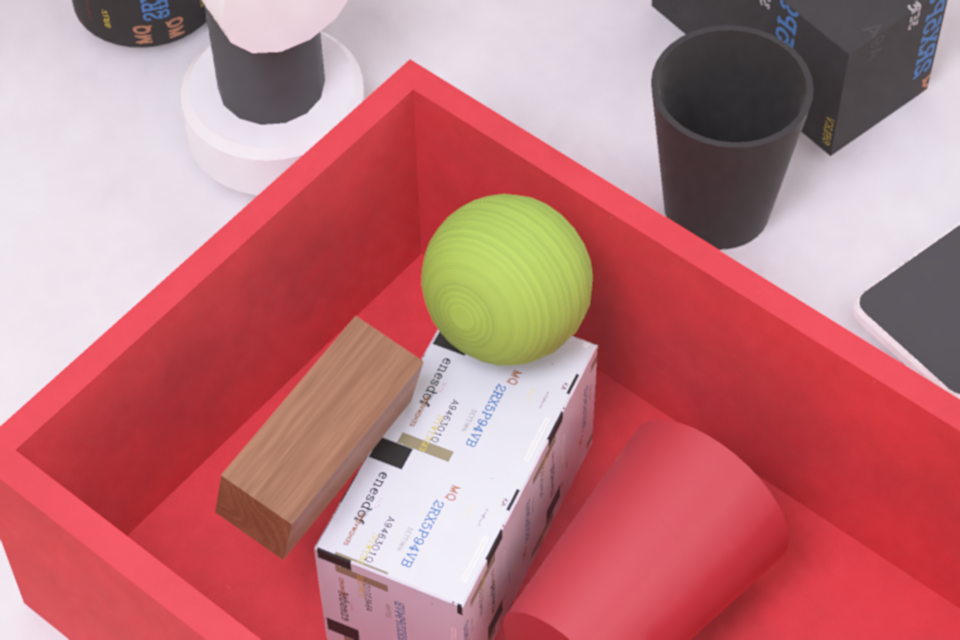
Order the cup at (727, 106) and the block at (318, 437) by distance to the camera: which is closest? block
Order pixel (372, 43) and pixel (699, 517) by distance to the camera: which is closest? pixel (699, 517)
Order pixel (741, 96) and the box at (457, 497) by distance to the camera: which is closest? box at (457, 497)
